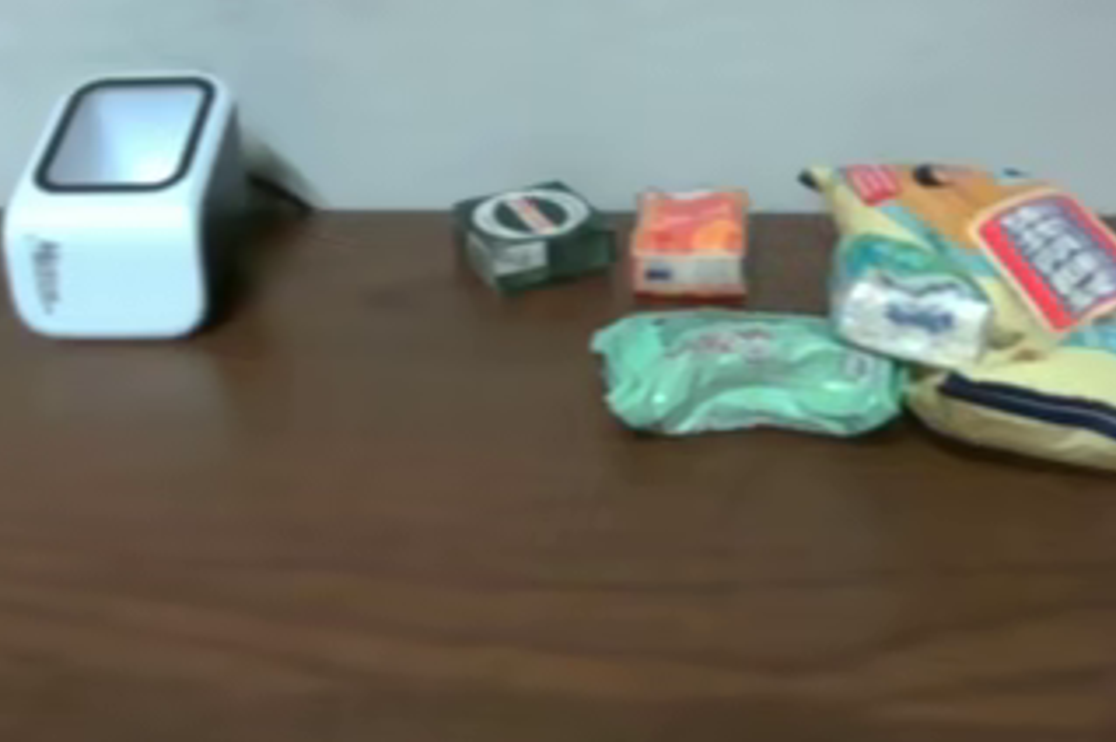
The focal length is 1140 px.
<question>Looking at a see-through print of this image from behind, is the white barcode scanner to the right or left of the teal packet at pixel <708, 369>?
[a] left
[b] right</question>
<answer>[b]</answer>
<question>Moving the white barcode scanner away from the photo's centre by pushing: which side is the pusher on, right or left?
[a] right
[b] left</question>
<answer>[a]</answer>
